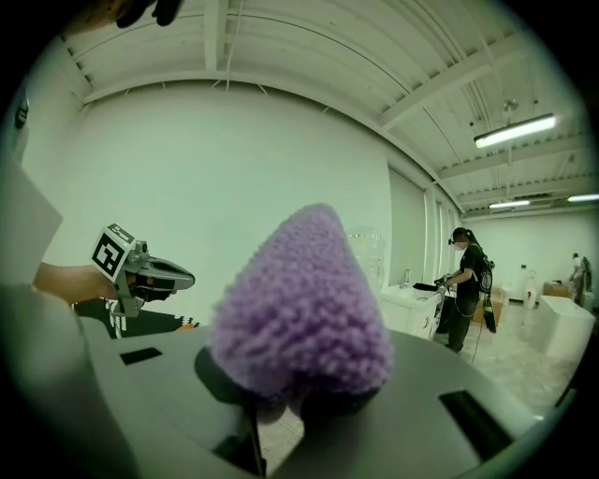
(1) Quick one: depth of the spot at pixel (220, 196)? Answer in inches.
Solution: 34.6 inches
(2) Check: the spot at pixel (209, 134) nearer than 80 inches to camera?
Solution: yes
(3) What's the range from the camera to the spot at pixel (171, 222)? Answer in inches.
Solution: 29.6 inches
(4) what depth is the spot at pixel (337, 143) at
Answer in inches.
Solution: 49.1 inches
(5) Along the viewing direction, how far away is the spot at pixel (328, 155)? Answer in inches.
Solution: 47.1 inches
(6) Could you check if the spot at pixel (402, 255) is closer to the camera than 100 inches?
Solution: yes
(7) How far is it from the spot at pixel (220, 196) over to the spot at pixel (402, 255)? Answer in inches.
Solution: 90.3 inches
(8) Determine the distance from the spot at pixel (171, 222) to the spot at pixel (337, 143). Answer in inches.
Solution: 62.5 inches
